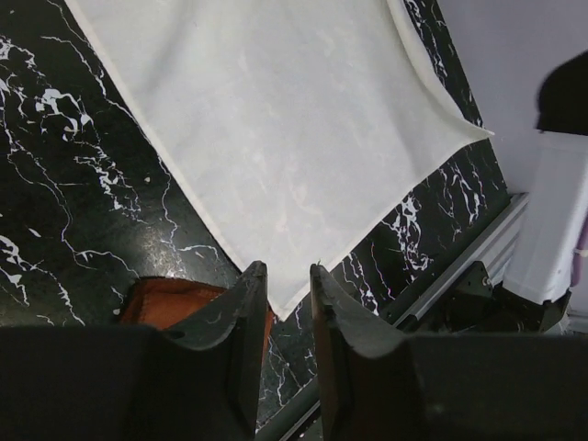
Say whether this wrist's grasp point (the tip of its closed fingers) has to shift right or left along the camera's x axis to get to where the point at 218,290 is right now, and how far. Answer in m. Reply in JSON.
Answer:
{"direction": "left", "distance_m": 0.074}

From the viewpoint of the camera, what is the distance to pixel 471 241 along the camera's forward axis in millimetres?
592

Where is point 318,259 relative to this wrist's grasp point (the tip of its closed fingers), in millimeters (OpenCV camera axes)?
(30, 24, 287)

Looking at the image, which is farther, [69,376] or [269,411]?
[269,411]

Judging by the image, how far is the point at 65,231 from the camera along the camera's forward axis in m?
0.308

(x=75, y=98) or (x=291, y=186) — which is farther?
(x=291, y=186)

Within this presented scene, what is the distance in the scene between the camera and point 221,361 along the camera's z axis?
6.3cm

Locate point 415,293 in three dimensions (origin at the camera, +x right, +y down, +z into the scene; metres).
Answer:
(0.175, 0.101, 0.521)

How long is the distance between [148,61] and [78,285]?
0.726ft

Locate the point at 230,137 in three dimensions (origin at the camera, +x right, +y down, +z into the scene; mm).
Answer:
(-70, -94, 387)

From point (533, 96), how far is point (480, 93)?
0.081 metres

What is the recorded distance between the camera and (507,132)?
0.639 metres

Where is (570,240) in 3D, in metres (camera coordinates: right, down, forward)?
(0.295, 0.018, 0.380)

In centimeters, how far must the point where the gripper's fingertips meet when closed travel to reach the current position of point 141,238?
23.7

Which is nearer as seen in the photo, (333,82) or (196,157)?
(196,157)

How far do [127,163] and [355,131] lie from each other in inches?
11.14

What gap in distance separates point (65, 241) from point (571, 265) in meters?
0.522

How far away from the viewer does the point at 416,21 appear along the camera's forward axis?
546mm

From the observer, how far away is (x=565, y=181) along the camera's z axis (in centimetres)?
36.4

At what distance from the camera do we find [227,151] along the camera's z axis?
15.15 inches

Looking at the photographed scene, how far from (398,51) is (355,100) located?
12.3 cm

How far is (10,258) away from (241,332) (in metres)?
0.299

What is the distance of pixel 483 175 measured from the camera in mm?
612

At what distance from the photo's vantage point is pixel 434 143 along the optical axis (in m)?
0.551

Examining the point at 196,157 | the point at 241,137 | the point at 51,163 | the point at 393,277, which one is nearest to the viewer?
the point at 51,163

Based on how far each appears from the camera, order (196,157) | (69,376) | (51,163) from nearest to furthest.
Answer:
(69,376) < (51,163) < (196,157)

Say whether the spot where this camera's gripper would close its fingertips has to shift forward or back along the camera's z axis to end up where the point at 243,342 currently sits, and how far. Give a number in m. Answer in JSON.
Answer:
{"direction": "back", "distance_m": 0.063}
